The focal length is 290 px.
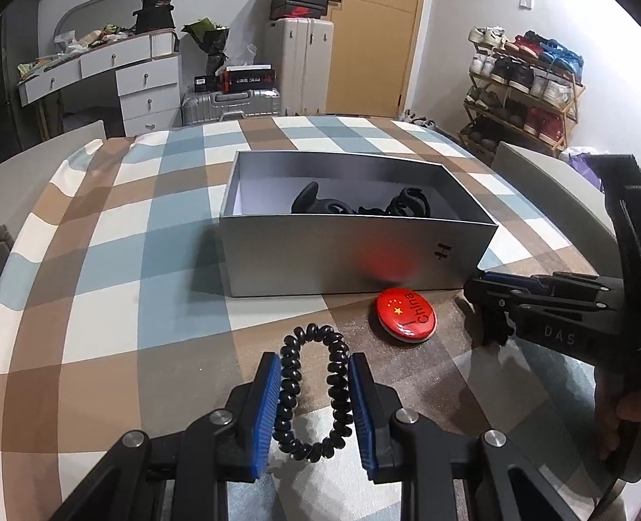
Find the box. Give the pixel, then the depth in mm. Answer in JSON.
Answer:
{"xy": [351, 259], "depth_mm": 183}

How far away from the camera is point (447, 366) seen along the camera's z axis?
0.167 metres

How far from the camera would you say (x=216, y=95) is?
3.802ft

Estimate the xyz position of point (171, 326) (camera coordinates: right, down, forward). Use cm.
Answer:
(-9.6, 4.0, 16.8)

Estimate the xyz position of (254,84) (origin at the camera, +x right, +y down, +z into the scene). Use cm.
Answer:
(-30.5, -85.0, 120.3)

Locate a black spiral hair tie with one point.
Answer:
[315,393]

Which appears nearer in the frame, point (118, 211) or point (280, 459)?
point (280, 459)

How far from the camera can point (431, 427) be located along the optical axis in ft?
0.226

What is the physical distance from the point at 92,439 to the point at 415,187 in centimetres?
31.5

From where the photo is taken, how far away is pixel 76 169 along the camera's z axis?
0.991ft

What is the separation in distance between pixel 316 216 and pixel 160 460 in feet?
0.435

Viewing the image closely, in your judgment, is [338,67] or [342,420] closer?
[342,420]

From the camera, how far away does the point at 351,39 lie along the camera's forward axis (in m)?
1.744

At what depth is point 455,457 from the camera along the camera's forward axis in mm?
59

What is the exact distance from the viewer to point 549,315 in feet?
0.391

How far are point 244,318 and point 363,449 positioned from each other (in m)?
0.127

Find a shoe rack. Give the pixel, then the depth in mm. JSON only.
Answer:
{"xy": [523, 92], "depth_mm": 1033}

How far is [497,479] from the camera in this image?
0.148 feet

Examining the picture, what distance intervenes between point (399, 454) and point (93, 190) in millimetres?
413

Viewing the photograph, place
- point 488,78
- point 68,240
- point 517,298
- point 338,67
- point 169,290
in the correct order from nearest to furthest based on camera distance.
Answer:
point 517,298 < point 169,290 < point 68,240 < point 488,78 < point 338,67
